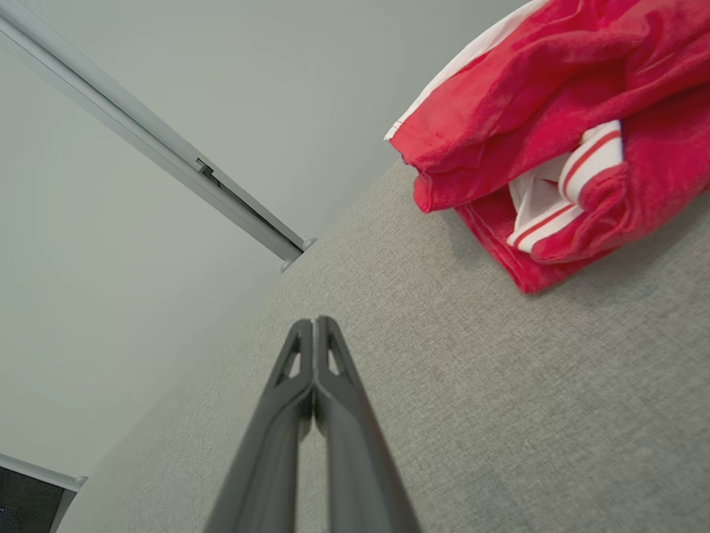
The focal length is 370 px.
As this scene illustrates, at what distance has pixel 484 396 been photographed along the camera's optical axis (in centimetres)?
18.5

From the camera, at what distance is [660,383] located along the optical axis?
0.142m

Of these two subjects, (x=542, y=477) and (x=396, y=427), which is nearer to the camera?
(x=542, y=477)

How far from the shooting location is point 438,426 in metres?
0.191

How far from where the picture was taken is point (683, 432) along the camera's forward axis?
128 millimetres

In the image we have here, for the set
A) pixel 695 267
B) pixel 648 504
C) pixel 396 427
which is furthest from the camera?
pixel 396 427

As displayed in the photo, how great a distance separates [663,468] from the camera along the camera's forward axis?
0.412 feet

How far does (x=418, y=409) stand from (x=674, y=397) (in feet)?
0.359

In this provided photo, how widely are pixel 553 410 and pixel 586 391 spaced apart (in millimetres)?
15

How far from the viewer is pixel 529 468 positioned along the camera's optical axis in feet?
0.497

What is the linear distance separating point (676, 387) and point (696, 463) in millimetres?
27

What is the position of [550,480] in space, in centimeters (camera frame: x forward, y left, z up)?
(14.4, -7.7, -8.4)

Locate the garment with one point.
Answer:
(581, 140)

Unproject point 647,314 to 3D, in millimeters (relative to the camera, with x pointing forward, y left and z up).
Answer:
(161, -120, -20)

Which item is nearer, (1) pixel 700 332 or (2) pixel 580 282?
(1) pixel 700 332

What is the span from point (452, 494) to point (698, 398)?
0.324 ft

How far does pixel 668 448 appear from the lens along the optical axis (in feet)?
0.421

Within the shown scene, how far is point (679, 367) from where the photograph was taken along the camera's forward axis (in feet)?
0.466
